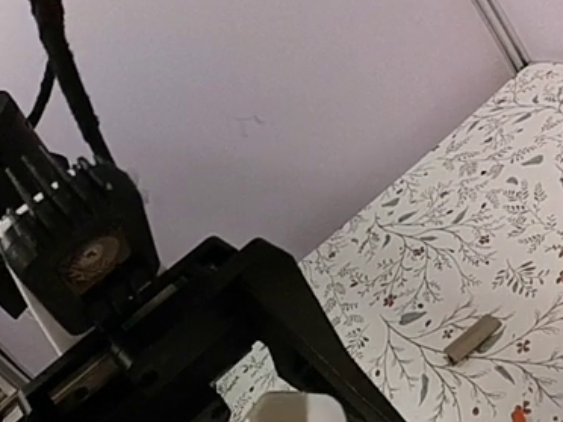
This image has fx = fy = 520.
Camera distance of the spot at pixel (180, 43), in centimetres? about 71.8 centimetres
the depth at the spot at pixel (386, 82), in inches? about 31.7 inches
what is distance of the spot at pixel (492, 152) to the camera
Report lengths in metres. about 0.665 metres
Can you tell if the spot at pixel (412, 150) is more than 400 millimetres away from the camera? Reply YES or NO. YES
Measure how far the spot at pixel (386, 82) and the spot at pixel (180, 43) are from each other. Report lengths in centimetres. about 33.0 centimetres
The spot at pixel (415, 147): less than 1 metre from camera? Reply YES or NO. YES
